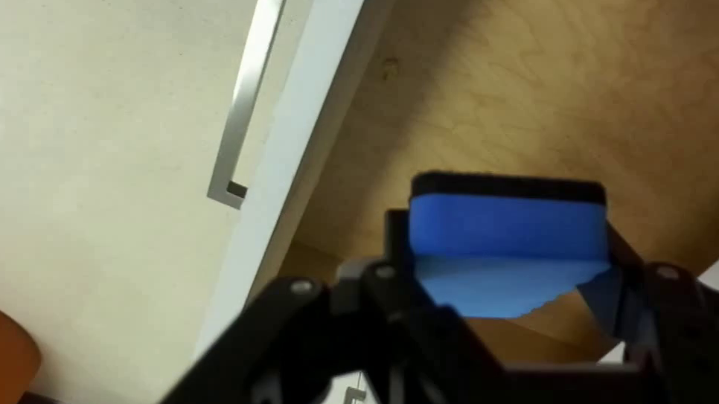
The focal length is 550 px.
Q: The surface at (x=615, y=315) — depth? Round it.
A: 0.13 meters
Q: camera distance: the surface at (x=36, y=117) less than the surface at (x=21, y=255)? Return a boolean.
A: true
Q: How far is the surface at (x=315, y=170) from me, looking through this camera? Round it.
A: 0.28 meters
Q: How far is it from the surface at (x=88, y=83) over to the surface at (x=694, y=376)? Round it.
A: 1.36 meters
